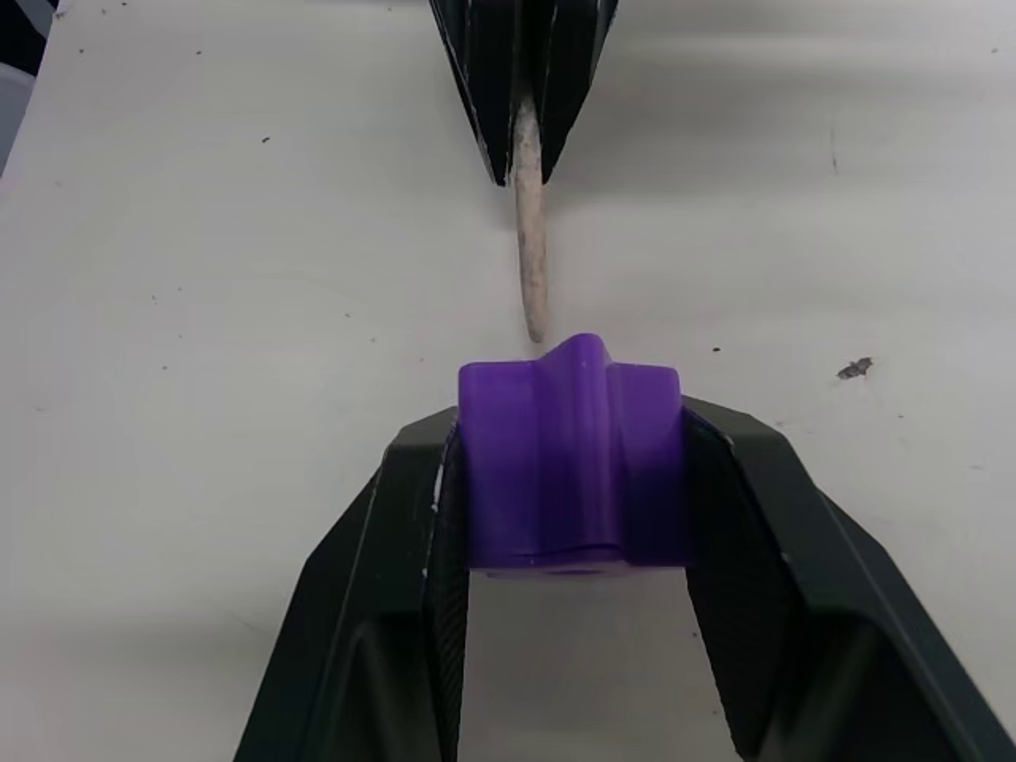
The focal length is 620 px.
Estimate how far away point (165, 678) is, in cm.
9.3
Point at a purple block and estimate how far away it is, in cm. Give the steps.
Pixel: (569, 432)
Endpoints: (467, 464), (681, 446)
Size in the image = √((681 - 467)² + (464 - 446)²) = 215 px
Real size ≈ 2.9 cm
Depth = focal length · real size / size in the image = 620 · 2.9 / 215 = 8.4 cm
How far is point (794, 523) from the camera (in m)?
0.063
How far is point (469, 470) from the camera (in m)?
0.083
